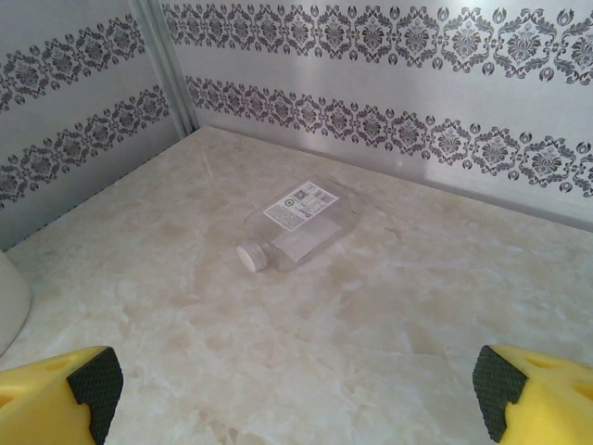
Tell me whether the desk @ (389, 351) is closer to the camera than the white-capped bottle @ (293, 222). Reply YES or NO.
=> YES.
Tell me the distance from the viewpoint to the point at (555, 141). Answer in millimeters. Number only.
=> 427
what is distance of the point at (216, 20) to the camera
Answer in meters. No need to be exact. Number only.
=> 0.62
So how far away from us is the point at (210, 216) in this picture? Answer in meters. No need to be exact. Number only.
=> 0.57
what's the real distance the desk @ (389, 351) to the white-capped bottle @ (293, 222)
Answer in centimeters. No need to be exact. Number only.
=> 19
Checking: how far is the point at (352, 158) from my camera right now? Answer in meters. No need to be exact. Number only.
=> 0.63
